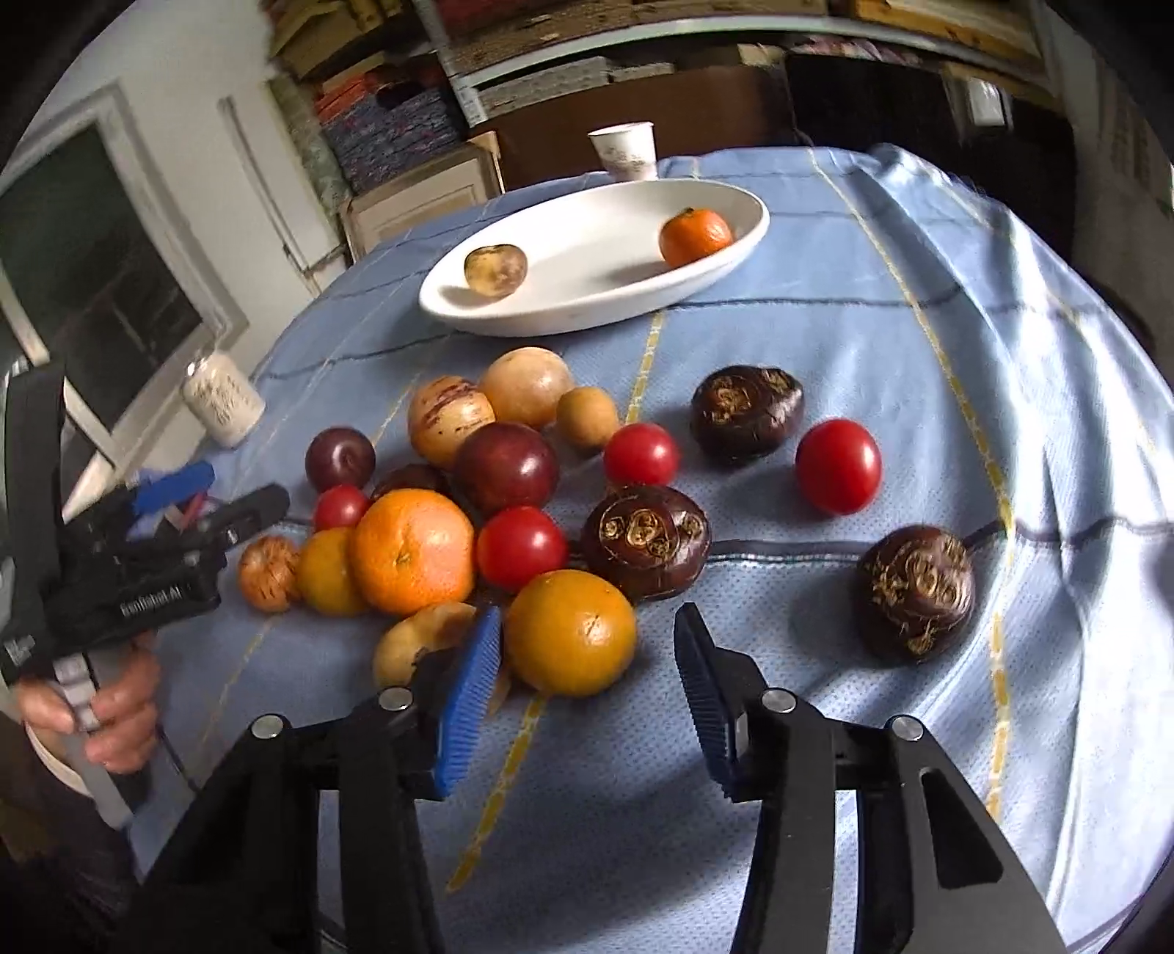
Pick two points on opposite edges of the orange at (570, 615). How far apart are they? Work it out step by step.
Physical size: about 3.5 cm
Endpoints: (570, 569), (570, 696)
Size in the image = 696 - 569 = 127 px
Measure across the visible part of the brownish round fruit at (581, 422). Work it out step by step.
Physical size: about 2.6 cm
Endpoints: (566, 440), (607, 393)
Size in the image = sqrt((607 - 566)^2 + (440 - 393)^2) = 62 px
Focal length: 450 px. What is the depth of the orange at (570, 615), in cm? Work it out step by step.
Distance from the camera = focal length * physical size / size in the image = 450 * 3.5 / 127 = 12.4 cm
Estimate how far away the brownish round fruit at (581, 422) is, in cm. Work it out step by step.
Distance from the camera = focal length * physical size / size in the image = 450 * 2.6 / 62 = 18.9 cm
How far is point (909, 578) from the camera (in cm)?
10.1
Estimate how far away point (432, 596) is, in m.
0.140
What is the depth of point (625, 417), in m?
0.201
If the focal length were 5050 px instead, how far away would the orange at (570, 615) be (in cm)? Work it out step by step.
Distance from the camera = focal length * physical size / size in the image = 5050 * 3.5 / 127 = 139.2 cm
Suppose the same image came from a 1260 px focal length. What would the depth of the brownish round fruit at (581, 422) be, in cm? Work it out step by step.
Distance from the camera = focal length * physical size / size in the image = 1260 * 2.6 / 62 = 52.8 cm
